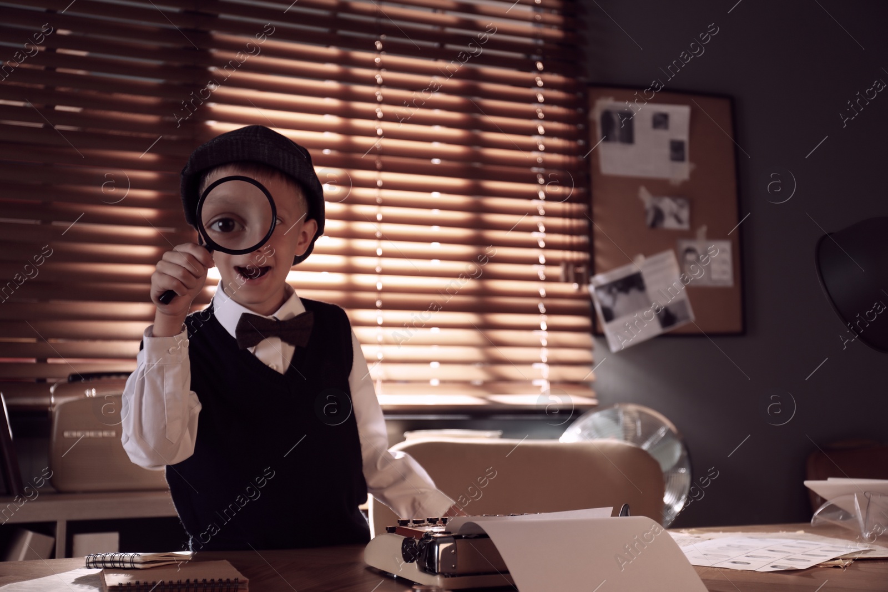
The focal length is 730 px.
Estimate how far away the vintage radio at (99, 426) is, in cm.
175.8
